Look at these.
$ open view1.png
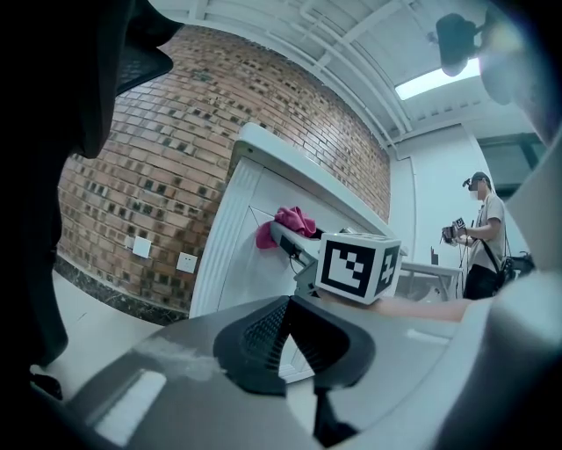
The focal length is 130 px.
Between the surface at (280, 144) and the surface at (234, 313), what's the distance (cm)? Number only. 26.7
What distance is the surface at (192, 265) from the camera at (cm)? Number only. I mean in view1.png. 56.7
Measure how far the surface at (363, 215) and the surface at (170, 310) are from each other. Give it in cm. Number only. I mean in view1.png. 95.5
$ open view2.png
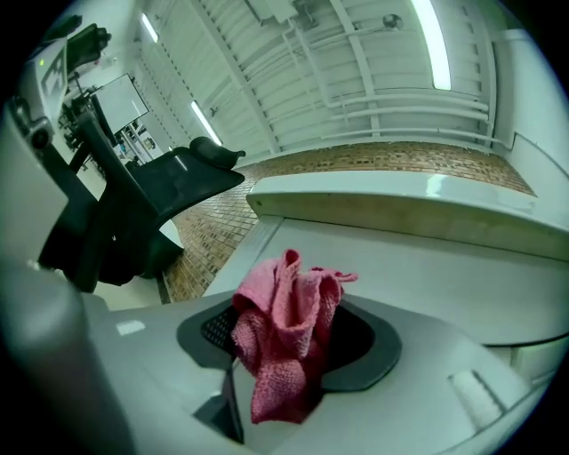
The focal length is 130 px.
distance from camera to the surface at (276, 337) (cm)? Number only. 6.3
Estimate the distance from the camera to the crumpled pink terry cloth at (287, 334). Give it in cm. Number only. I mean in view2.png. 6.0
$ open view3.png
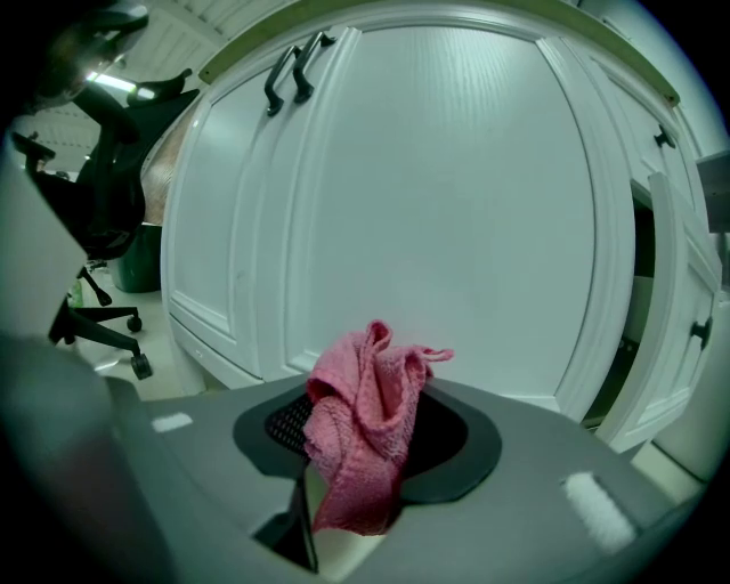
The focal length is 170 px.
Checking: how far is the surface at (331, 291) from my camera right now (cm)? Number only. 11.0
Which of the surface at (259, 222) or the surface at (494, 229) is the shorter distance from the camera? surface at (494, 229)
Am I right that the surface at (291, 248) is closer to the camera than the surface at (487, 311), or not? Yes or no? no
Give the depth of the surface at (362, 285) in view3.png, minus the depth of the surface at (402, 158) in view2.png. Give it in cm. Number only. -78.9
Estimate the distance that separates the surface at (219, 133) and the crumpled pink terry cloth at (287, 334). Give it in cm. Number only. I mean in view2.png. 407.2
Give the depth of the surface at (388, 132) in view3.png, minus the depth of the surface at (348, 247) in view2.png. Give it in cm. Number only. -4.1
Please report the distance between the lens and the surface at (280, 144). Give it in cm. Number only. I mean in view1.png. 23.1
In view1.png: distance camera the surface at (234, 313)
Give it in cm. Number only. 7.3
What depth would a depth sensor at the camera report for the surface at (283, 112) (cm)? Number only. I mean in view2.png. 191.0
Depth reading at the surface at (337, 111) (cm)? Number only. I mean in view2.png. 148.0
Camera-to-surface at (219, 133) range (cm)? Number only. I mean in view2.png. 286.5
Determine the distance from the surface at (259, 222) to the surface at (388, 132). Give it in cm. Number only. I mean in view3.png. 11.5
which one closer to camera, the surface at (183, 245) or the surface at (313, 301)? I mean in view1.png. surface at (313, 301)
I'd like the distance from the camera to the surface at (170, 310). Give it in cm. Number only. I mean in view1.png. 49.2
